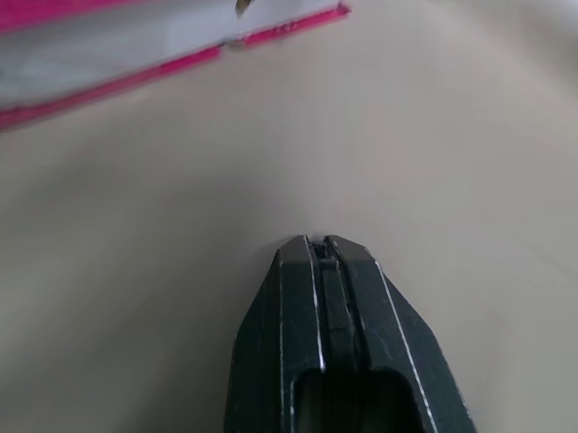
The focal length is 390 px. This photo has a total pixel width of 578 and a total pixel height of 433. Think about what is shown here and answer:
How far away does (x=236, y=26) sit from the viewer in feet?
0.41

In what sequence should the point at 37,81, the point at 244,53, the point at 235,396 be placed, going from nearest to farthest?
the point at 235,396 → the point at 37,81 → the point at 244,53

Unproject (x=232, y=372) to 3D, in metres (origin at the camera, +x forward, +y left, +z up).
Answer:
(0.059, 0.009, -0.024)

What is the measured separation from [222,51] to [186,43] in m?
0.01

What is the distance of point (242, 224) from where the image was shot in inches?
3.78

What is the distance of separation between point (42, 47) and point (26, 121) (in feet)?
0.07

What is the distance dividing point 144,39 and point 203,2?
20 millimetres

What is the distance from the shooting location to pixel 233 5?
0.379ft

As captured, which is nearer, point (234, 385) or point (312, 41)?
point (234, 385)

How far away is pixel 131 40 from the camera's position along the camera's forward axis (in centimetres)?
9.8

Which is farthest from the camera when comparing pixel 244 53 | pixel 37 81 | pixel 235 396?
pixel 244 53

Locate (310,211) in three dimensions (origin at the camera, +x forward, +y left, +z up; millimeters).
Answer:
(105, -6, 1)

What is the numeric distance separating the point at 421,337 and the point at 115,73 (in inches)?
3.89

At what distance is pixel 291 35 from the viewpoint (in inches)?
5.82

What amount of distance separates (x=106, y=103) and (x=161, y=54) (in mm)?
26

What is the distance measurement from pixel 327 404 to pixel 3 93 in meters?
0.10

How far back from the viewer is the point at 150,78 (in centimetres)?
10.7

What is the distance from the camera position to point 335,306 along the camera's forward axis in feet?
0.21

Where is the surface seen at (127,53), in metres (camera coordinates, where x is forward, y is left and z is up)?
(0.101, 0.044, 0.045)

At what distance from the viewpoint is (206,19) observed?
11.3cm

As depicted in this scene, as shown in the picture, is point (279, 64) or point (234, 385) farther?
point (279, 64)

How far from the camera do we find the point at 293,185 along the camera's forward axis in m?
0.11

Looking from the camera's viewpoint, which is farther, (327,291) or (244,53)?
(244,53)
